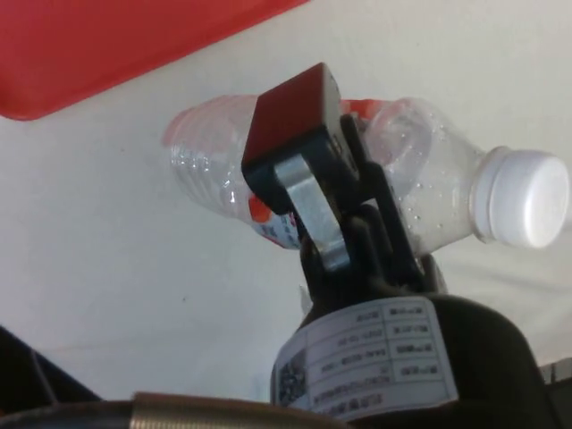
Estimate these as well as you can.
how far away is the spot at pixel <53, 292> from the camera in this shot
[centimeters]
66.3 cm
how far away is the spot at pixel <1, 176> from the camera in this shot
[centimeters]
53.8 cm
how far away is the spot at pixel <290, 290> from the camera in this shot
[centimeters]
72.0 cm
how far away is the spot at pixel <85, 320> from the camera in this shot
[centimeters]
70.9 cm
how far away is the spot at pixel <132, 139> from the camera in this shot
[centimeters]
52.8 cm
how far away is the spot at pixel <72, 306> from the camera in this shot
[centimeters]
68.6 cm
